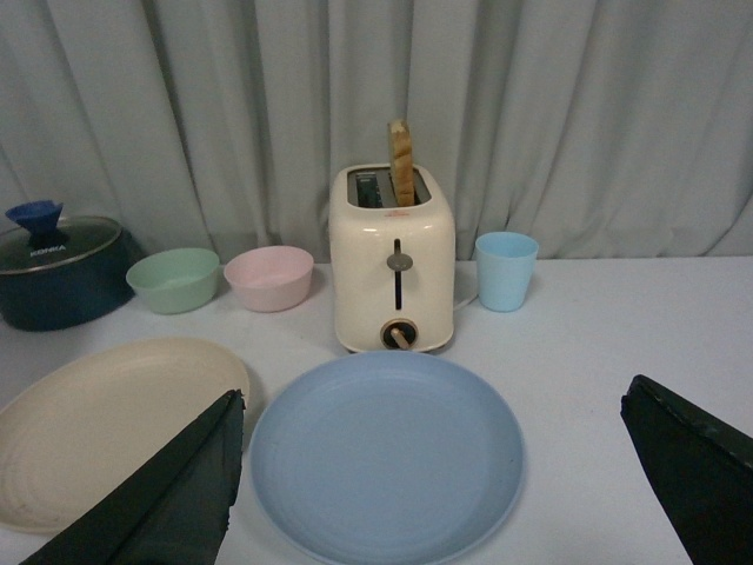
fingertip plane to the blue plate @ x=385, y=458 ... 7.9 inches
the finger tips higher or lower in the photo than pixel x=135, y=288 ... lower
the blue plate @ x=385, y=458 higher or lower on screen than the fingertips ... lower
